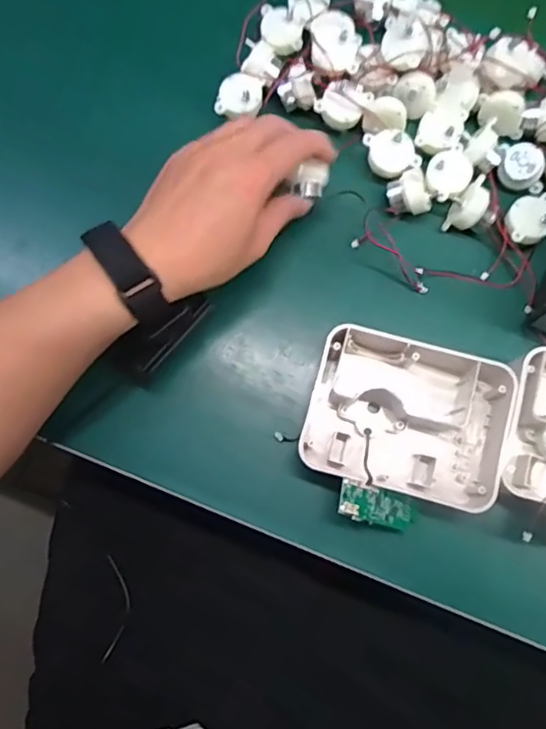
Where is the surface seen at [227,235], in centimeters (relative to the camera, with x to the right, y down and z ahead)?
(-2.8, -7.9, 35.0)

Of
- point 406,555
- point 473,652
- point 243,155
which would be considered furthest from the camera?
point 473,652

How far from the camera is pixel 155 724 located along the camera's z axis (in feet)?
1.478

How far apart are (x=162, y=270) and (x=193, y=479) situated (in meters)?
0.153

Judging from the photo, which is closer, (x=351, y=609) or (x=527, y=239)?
(x=527, y=239)

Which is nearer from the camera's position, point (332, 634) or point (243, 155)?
point (243, 155)

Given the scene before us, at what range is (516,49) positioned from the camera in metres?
0.414

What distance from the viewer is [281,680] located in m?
0.474

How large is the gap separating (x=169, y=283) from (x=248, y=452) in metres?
0.136

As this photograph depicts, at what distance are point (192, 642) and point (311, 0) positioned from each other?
0.520 metres

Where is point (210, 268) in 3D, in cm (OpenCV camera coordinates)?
(-3.9, -5.9, 35.4)

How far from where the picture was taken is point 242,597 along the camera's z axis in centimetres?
48.8

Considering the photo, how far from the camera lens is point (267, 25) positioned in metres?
0.444

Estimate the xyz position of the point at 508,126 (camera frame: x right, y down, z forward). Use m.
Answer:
(0.179, -0.181, 0.435)

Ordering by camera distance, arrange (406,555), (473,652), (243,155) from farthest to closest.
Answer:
(473,652) → (406,555) → (243,155)

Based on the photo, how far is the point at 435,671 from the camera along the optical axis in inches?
18.00

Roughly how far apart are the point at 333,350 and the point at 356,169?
0.519 ft

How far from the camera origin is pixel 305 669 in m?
0.477

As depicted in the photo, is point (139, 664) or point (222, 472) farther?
point (139, 664)

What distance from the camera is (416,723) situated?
446 millimetres

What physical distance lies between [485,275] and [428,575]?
0.721ft

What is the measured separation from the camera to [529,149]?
1.367 feet

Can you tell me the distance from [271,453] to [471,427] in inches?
5.58
